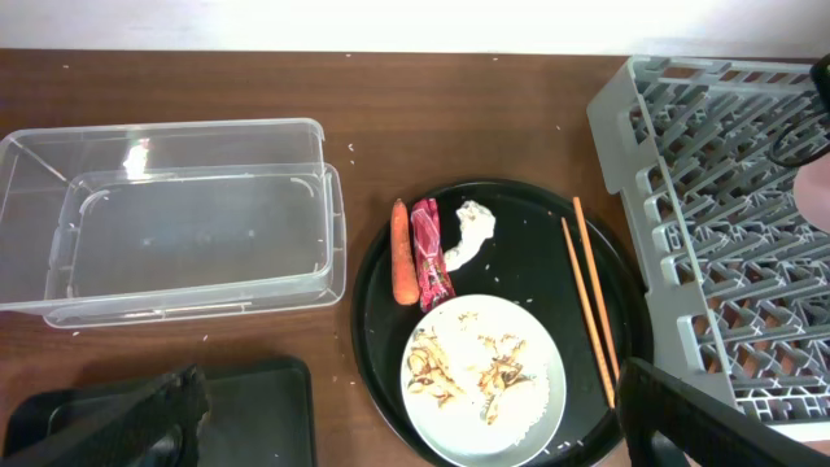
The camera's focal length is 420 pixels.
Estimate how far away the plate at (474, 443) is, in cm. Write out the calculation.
Physical size ~ 18.7 cm
Edge pixels: (401, 380), (564, 380)
Size in the image = 564 - 401 = 163 px
Depth = focal length * physical size / size in the image = 420 * 18.7 / 163 = 48.2 cm
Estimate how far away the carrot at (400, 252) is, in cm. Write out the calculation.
Physical size ~ 12.1 cm
Edge pixels: (393, 205), (408, 303)
Size in the image = sqrt((408 - 393)**2 + (303 - 205)**2) = 99 px
Depth = focal length * physical size / size in the image = 420 * 12.1 / 99 = 51.3 cm
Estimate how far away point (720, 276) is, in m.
0.57
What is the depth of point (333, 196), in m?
0.55
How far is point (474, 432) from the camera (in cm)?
45.5
